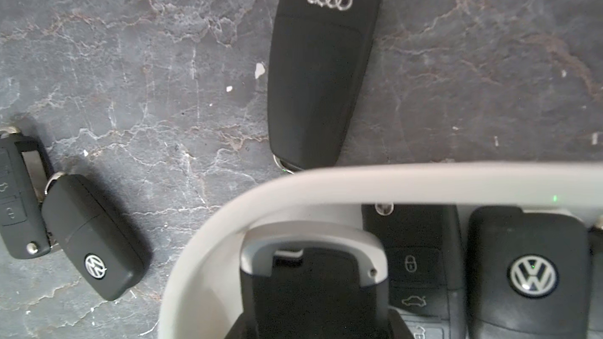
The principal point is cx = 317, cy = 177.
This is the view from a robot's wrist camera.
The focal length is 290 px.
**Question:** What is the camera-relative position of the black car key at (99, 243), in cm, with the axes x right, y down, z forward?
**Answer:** [-10.9, 3.4, 14.1]

